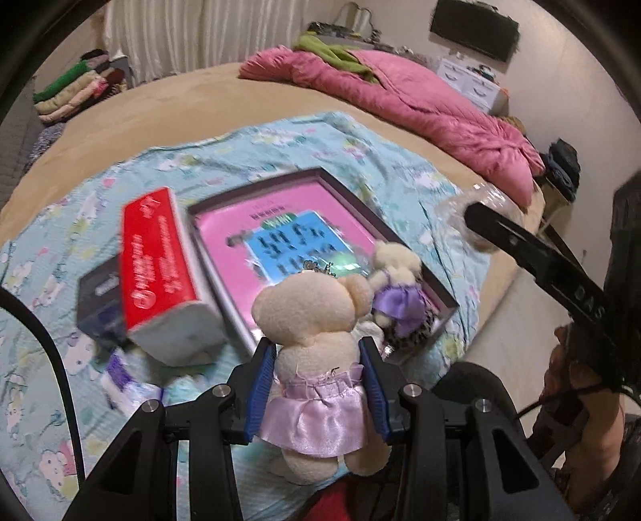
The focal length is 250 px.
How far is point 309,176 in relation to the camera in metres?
0.375

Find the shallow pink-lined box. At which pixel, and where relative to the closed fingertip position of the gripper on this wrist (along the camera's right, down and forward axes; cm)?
[224,256], offset (-11.2, -6.3, 15.1)

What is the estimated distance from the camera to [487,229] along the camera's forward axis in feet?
0.385

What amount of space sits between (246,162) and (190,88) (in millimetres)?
805

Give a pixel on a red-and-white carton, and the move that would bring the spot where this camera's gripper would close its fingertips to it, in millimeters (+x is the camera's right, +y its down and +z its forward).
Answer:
(160, 273), offset (-130, -41, 42)

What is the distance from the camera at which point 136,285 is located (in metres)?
0.163

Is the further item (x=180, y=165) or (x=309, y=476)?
(x=180, y=165)

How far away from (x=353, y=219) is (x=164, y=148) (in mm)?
440

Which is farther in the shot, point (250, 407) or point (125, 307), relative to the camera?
point (125, 307)

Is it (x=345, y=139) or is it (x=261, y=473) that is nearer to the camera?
(x=261, y=473)

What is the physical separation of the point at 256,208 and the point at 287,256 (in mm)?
96

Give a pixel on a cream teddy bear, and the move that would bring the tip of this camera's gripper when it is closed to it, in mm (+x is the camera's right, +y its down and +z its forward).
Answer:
(320,341), offset (1, -9, -27)

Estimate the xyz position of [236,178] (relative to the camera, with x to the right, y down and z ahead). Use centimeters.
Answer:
(-14.1, -17.5, 38.3)

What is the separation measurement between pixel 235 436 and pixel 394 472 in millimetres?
248

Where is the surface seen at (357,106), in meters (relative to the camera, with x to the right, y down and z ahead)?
(0.136, -0.594, 0.683)

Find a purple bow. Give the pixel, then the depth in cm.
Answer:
(395, 280), 23.4 cm

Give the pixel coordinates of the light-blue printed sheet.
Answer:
[60, 249]

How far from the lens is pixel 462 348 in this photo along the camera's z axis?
10.94 inches

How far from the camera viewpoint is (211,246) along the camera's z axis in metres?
0.284

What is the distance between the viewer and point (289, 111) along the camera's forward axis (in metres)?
0.580

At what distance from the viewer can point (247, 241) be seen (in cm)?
30.0

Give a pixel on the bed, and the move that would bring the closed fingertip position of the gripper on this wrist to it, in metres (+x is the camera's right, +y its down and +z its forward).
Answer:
(200, 92), offset (-0.460, -0.765, 0.536)

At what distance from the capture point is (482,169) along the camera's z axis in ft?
1.752
